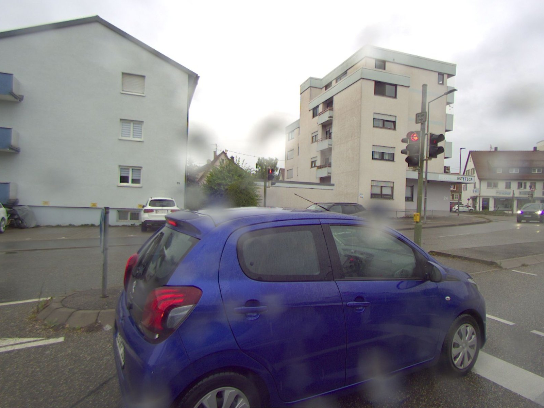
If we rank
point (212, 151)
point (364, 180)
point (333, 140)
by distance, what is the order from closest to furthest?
point (364, 180) → point (333, 140) → point (212, 151)

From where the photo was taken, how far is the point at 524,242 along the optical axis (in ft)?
36.5

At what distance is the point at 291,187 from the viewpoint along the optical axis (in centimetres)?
2007

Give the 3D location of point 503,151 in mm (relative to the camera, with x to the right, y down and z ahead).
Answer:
(49090, -10763, 70401)

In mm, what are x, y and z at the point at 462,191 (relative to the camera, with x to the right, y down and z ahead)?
(43347, -2688, 75570)

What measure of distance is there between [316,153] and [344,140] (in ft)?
19.5

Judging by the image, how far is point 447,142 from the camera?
34626 mm

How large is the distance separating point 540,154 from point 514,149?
465 centimetres

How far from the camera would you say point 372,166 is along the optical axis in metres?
29.7

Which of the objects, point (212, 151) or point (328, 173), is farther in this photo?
point (212, 151)

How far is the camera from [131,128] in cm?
2011

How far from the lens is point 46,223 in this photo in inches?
721

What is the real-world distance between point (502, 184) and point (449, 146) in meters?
42.1

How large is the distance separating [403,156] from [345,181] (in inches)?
924

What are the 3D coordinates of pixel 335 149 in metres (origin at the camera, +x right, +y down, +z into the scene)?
(6.28, -5.17, 32.87)

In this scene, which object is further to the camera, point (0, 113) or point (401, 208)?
point (401, 208)

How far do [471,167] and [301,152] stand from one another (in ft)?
159

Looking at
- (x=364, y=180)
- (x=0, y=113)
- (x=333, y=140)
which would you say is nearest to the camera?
(x=0, y=113)

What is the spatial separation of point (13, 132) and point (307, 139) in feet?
91.7

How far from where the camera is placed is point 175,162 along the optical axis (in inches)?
814

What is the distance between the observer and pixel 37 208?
726 inches

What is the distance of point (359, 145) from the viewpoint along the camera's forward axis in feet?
95.9

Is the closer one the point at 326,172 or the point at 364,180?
the point at 364,180
